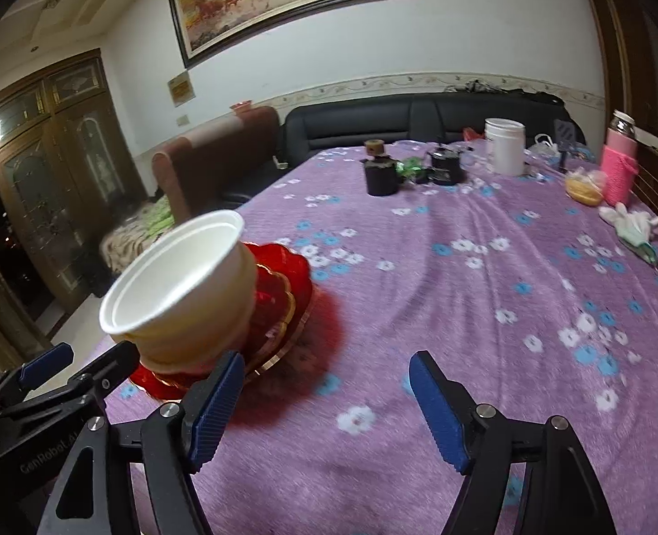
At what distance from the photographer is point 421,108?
1285 millimetres

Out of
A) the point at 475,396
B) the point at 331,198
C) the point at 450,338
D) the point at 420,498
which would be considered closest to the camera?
the point at 420,498

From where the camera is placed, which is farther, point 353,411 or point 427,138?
point 427,138

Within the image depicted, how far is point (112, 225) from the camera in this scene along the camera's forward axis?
95.29 inches

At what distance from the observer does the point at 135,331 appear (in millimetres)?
141

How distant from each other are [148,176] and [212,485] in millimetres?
3514

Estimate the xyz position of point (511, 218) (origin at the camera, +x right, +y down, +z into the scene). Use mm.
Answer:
(255, -71, 325)

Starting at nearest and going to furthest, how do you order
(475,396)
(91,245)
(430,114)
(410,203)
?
(475,396), (410,203), (430,114), (91,245)

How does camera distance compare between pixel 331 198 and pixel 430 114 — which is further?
pixel 430 114

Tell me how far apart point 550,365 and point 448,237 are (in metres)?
0.20

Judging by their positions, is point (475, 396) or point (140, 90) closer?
point (475, 396)

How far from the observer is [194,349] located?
17.2 centimetres

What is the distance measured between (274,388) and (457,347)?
0.15 m

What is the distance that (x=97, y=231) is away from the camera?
2262 mm

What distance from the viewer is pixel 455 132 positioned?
125.4 centimetres

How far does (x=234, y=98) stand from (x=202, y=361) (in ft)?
7.51

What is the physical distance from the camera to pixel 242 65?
5.377 ft

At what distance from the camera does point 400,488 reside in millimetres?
130

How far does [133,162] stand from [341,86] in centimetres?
261.2

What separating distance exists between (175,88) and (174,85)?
0.03 m

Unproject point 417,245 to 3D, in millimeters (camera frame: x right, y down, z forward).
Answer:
(107, -27, 326)

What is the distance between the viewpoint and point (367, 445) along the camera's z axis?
6.24 inches

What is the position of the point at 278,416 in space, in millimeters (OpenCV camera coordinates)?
(-38, 112, 187)
